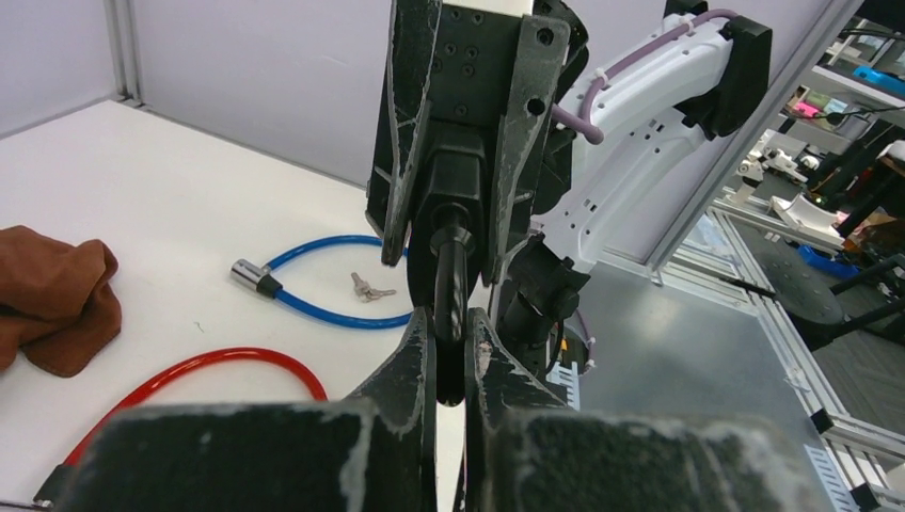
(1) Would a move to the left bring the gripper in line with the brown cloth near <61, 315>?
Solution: yes
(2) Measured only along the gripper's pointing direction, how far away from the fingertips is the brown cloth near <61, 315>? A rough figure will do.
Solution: Depth-wise, along the approach, the brown cloth near <61, 315> lies in front of the fingers by 0.14 metres.
